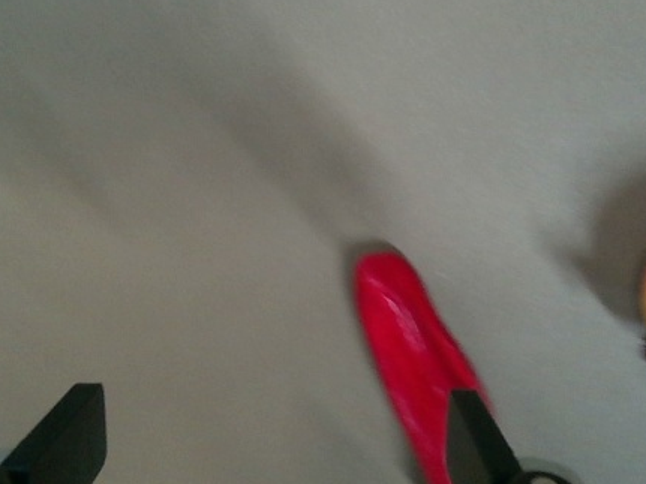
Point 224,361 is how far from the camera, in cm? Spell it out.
Twenty-eight centimetres

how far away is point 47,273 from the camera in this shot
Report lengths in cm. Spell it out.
Twenty-eight centimetres

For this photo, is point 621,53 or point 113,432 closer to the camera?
Point 621,53

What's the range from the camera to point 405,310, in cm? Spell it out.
Twenty-five centimetres

